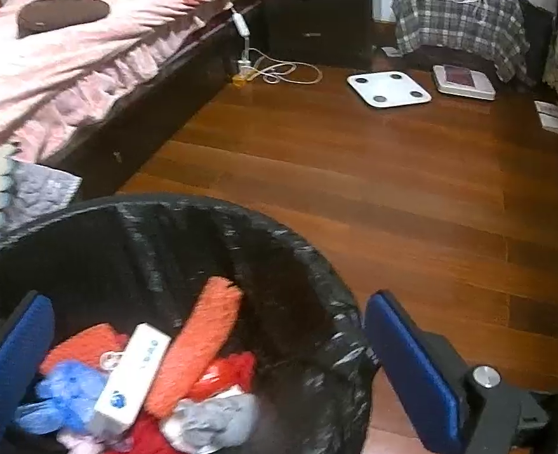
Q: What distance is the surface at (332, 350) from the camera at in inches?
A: 9.0in
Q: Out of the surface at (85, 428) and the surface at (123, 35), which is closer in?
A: The surface at (85, 428)
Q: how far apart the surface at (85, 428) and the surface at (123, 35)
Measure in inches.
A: 42.3in
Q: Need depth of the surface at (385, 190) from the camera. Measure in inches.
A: 43.6in
